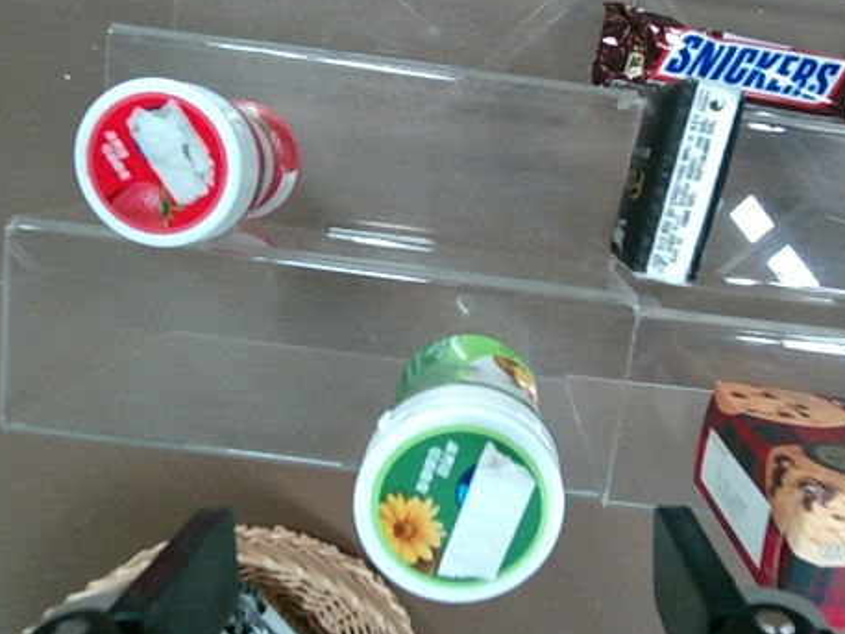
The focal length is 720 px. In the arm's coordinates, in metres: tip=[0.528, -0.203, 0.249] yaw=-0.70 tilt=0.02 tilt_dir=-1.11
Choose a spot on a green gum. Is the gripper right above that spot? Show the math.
Green gum: at (461, 483)
Where the gripper would land: (453, 465)
Gap right in the image ≈ 0.002 m
Gap up in the image ≈ -0.004 m
Image right, in the arm's axes = (cos(yaw), sin(yaw)) = (cos(-0.70), sin(-0.70)) = (0.765, -0.644)
Image up, in the arm's axes = (-sin(yaw), cos(yaw)) = (0.644, 0.765)
Move = gap right * image right + gap up * image up = 0.002 * (0.765, -0.644) + (-0.004) * (0.644, 0.765) = (-0.001, -0.004) m
Goal = tip + move = (0.528, -0.203) + (-0.001, -0.004) = (0.527, -0.207) m
Length of the move = sqrt((-0.001)^2 + (-0.004)^2) = 0.004 m
Lined up (within 0.02 m)? 0.004 < 0.02, so yes
